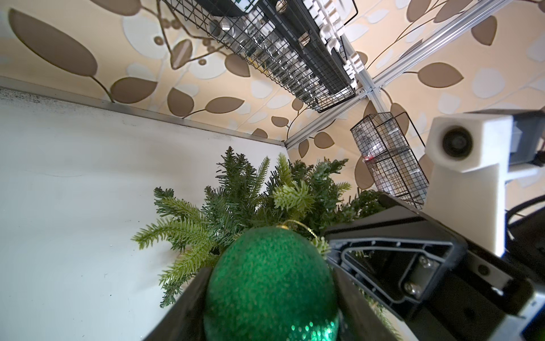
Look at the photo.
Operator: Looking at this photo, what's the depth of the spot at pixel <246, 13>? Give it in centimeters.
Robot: Approximately 22.3 centimeters
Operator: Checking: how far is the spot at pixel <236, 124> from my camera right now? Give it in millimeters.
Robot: Approximately 671 millimeters
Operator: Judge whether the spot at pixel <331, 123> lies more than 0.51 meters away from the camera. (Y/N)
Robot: Y
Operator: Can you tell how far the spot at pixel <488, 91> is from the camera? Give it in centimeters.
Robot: Approximately 52.7 centimeters
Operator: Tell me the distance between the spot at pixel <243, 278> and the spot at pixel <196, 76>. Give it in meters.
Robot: Approximately 0.481 meters
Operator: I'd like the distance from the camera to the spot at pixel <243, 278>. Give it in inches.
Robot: Approximately 2.8 inches
